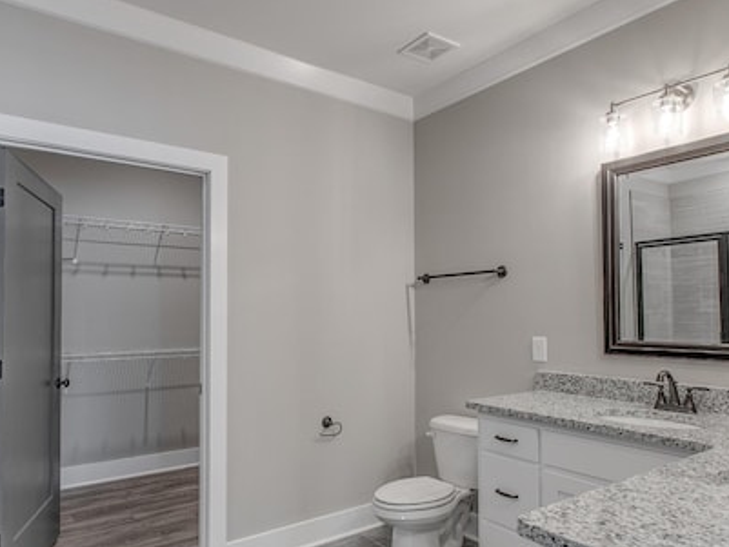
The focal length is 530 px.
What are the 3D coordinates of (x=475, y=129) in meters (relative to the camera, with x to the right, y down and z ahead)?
(0.63, -0.82, 3.13)

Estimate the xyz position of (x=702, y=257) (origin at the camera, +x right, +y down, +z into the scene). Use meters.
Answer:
(1.34, -0.06, 2.15)

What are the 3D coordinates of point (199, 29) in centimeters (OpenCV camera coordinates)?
(-83, -120, 267)

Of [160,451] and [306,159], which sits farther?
[160,451]

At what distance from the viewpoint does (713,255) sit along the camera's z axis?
83.5 inches

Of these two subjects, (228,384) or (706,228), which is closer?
(706,228)

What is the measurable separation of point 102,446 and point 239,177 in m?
2.54

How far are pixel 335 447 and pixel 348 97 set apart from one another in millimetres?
2092

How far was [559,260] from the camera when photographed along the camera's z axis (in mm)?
2645

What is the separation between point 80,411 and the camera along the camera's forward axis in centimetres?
380

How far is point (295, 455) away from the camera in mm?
2846

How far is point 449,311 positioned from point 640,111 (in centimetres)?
141

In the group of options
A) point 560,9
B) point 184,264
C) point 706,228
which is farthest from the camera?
point 184,264

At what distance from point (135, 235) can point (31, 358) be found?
1.83 meters

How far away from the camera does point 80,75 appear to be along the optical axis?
92.0 inches

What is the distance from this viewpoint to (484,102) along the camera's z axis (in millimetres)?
3092

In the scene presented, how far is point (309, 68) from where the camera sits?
3069 mm

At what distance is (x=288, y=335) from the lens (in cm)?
287

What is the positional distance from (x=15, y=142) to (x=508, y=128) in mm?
2365

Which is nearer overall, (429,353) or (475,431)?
(475,431)

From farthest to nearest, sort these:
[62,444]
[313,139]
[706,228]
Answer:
1. [62,444]
2. [313,139]
3. [706,228]

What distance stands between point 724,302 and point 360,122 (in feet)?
7.02

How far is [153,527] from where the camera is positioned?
9.89 feet
